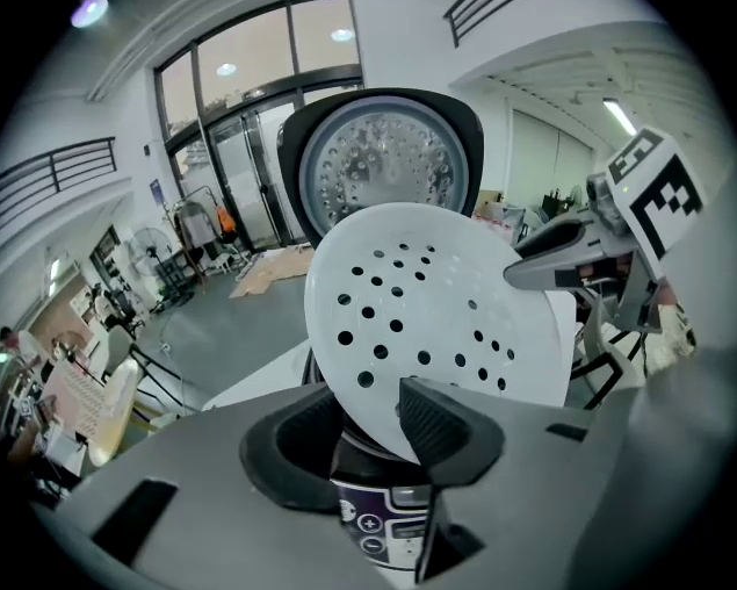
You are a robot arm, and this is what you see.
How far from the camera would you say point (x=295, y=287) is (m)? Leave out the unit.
2.04
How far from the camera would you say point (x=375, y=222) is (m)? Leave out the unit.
0.17
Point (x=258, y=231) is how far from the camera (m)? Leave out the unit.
2.74
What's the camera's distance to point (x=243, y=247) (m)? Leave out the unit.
2.81
